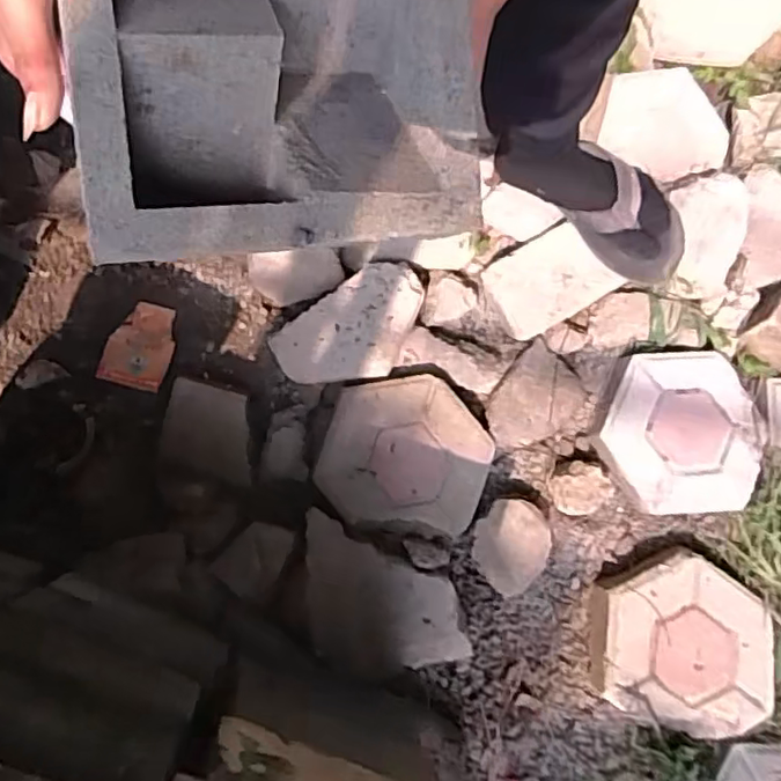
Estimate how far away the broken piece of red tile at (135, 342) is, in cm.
89.9
